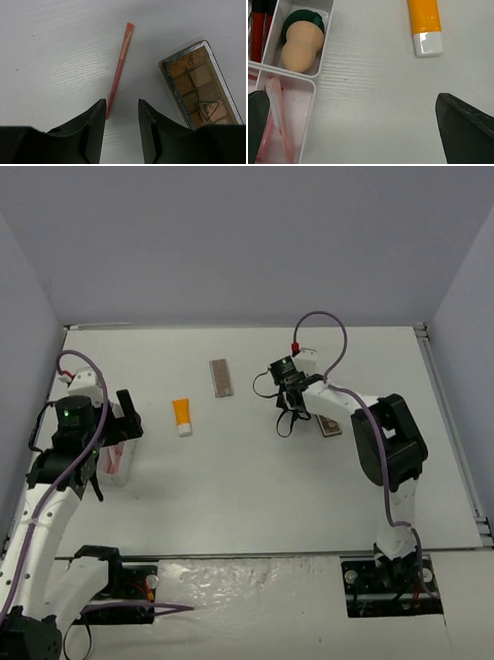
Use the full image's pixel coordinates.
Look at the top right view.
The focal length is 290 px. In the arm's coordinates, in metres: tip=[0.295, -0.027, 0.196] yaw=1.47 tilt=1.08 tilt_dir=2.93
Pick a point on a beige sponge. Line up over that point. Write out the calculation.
Beige sponge: pixel (300, 47)
Spot straight below the gripper: (326, 108)
Gap right in the picture ≈ -0.031 m
Gap up in the picture ≈ 0.053 m
Picture right, in the arm's axes = (cos(yaw), sin(yaw)) = (cos(1.47), sin(1.47)) = (0.101, 0.995)
Picture up, in the arm's axes = (-sin(yaw), cos(yaw)) = (-0.995, 0.101)
Move = gap right × picture right + gap up × picture up = -0.031 × (0.101, 0.995) + 0.053 × (-0.995, 0.101) = (-0.056, -0.025) m
Target = tip + move = (0.295, -0.027) + (-0.056, -0.025) = (0.239, -0.052) m
Distance to move = √((-0.056)² + (-0.025)²) = 0.061 m
Already lined up (within 0.02 m)? 0.061 ≥ 0.02, so no
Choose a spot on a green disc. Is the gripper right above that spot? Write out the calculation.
Green disc: pixel (306, 19)
Spot straight below the gripper: (326, 108)
Gap right in the picture ≈ -0.026 m
Gap up in the picture ≈ 0.091 m
Picture right, in the arm's axes = (cos(yaw), sin(yaw)) = (cos(1.47), sin(1.47)) = (0.101, 0.995)
Picture up, in the arm's axes = (-sin(yaw), cos(yaw)) = (-0.995, 0.101)
Move = gap right × picture right + gap up × picture up = -0.026 × (0.101, 0.995) + 0.091 × (-0.995, 0.101) = (-0.093, -0.017) m
Target = tip + move = (0.295, -0.027) + (-0.093, -0.017) = (0.202, -0.044) m
Distance to move = √((-0.093)² + (-0.017)²) = 0.095 m
Lined up (within 0.02 m)? 0.095 ≥ 0.02, so no
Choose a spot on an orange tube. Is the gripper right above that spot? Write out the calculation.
Orange tube: pixel (420, 6)
Spot straight below the gripper: (326, 108)
Gap right in the picture ≈ 0.109 m
Gap up in the picture ≈ 0.122 m
Picture right, in the arm's axes = (cos(yaw), sin(yaw)) = (cos(1.47), sin(1.47)) = (0.101, 0.995)
Picture up, in the arm's axes = (-sin(yaw), cos(yaw)) = (-0.995, 0.101)
Move = gap right × picture right + gap up × picture up = 0.109 × (0.101, 0.995) + 0.122 × (-0.995, 0.101) = (-0.110, 0.121) m
Target = tip + move = (0.295, -0.027) + (-0.110, 0.121) = (0.185, 0.094) m
Distance to move = √((-0.110)² + 0.121²) = 0.164 m
Lined up (within 0.02 m)? 0.164 ≥ 0.02, so no
